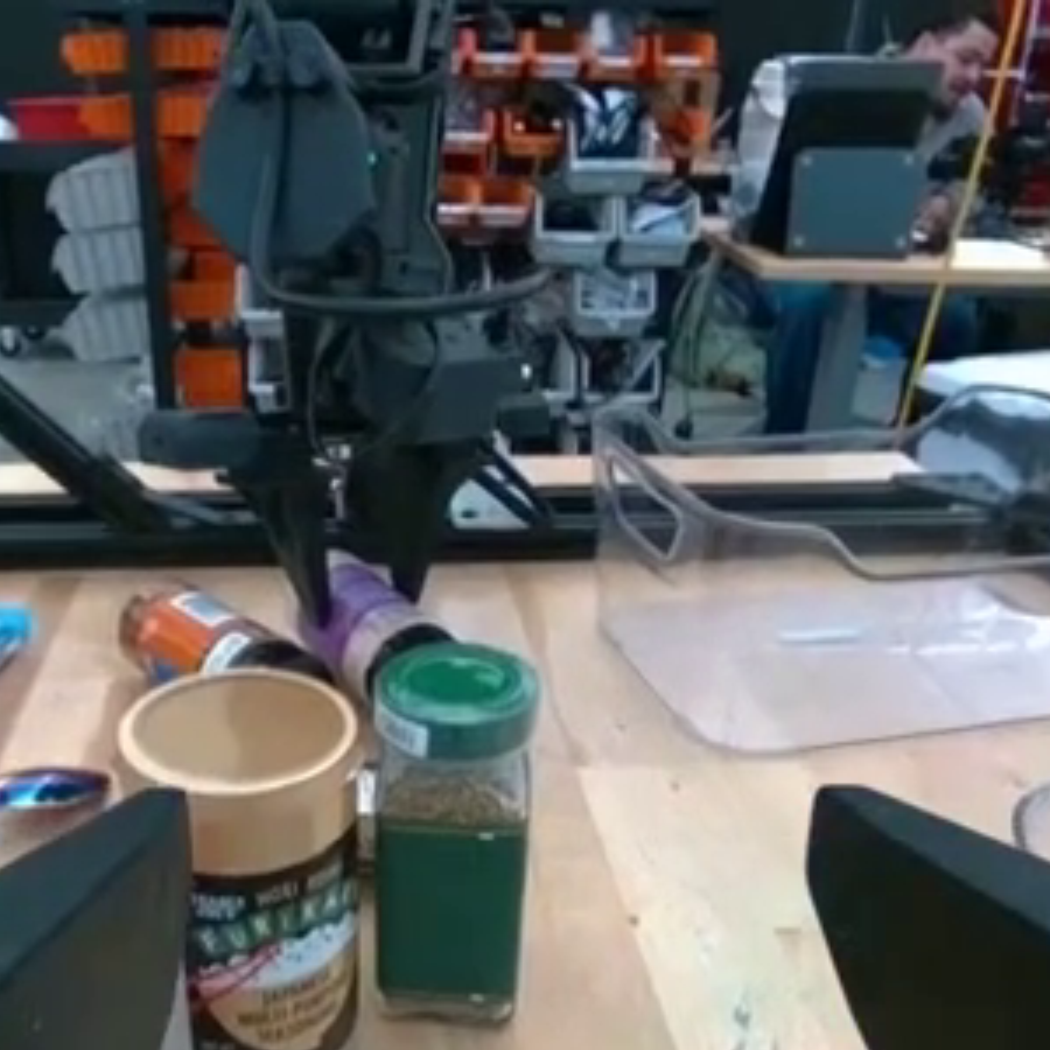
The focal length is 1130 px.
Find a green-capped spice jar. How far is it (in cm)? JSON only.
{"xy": [456, 824], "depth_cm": 30.1}
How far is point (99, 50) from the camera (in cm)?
234.4
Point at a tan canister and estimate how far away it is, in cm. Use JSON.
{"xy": [239, 873], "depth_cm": 26.4}
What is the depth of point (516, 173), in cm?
209.0
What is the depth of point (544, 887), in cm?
39.3
